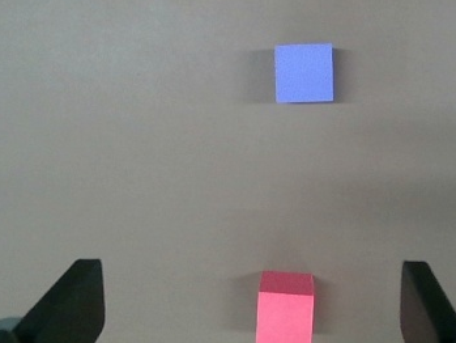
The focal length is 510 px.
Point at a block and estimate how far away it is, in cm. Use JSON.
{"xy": [286, 292], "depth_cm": 55.3}
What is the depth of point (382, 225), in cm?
59.9
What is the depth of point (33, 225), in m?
0.61
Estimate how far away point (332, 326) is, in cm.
60.6
